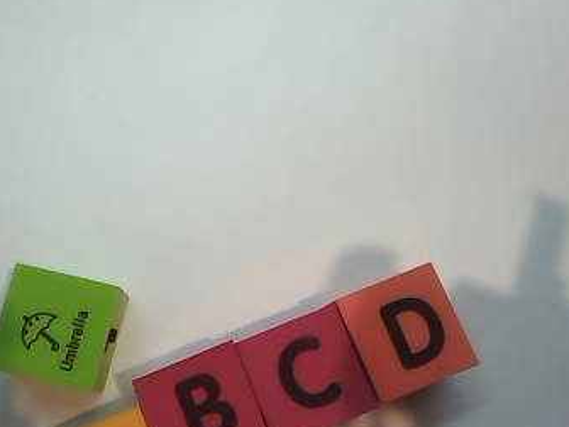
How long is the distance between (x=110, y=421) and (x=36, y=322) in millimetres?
57

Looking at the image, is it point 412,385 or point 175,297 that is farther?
point 175,297

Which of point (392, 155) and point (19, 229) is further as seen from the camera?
point (392, 155)

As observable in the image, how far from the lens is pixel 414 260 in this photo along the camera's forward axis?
17.02 inches

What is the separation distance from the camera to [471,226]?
43.9 centimetres

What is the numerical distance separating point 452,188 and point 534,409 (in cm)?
12.1

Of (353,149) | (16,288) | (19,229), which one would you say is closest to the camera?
(16,288)

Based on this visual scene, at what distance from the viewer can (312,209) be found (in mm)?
432

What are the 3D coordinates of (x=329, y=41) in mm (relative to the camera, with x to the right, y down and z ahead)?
(27, -102, 454)

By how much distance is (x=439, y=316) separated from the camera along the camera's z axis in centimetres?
37.6

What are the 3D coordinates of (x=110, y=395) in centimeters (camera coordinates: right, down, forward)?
(-9.1, 9.5, 40.1)

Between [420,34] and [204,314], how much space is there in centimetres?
20.7

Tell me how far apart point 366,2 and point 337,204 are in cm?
12.6

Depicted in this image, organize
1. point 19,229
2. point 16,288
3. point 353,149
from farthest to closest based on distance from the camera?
point 353,149
point 19,229
point 16,288

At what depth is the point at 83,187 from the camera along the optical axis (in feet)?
1.39

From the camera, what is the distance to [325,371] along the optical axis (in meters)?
0.36

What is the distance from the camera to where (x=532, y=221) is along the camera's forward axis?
44.4 centimetres

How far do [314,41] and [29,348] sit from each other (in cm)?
23.6

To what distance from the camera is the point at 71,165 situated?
1.391 feet

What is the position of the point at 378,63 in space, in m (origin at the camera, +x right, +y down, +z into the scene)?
(0.055, -0.088, 0.455)

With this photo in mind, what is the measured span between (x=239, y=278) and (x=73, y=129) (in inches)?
5.01

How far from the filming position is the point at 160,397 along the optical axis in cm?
35.4

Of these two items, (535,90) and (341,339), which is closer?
(341,339)
